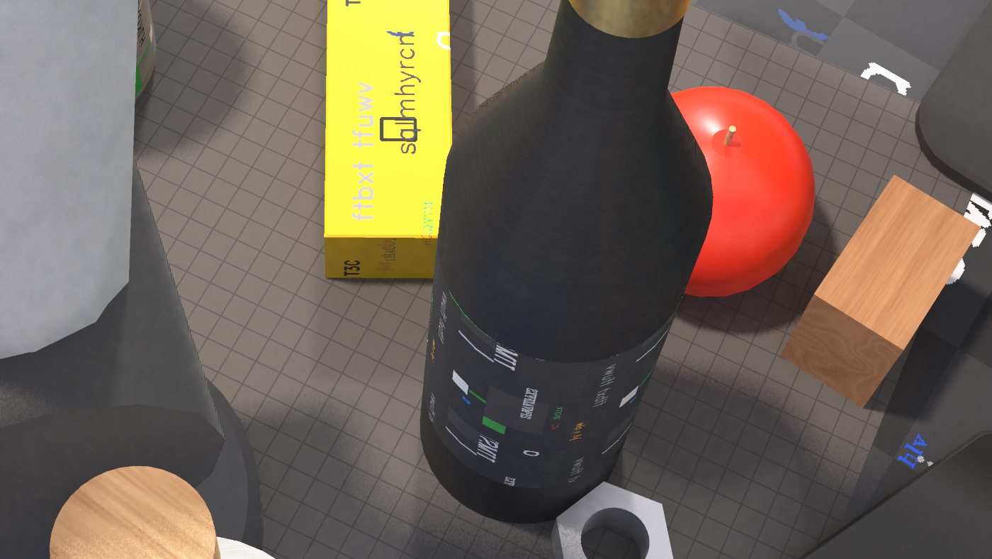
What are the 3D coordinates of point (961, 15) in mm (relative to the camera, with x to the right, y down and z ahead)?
(200, -113, 760)

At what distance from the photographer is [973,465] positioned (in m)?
0.66

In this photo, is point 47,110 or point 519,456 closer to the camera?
point 47,110

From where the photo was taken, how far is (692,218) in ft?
1.58

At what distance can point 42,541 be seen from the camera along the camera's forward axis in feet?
1.54

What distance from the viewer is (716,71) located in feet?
2.42

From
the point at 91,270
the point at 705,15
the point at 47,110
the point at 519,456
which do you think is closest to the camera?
the point at 47,110

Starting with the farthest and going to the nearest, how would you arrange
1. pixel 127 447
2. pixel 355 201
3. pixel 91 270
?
1. pixel 355 201
2. pixel 127 447
3. pixel 91 270

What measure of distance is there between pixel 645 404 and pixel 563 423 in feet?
0.40

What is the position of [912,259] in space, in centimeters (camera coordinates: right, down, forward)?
(15.1, -0.7, 64.3)

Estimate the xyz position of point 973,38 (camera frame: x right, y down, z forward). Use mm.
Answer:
(200, -101, 743)

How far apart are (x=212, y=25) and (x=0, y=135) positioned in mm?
412

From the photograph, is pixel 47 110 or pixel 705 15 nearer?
pixel 47 110

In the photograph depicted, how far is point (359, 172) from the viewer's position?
0.66 meters

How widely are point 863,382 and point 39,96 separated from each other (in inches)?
16.17

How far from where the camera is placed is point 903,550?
64.5 cm

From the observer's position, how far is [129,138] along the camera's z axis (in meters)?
0.38

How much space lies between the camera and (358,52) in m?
0.69

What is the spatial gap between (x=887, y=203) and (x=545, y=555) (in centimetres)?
18.0

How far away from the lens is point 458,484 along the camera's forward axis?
2.079 ft

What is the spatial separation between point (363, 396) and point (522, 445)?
107 mm

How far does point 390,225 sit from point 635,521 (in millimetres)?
141
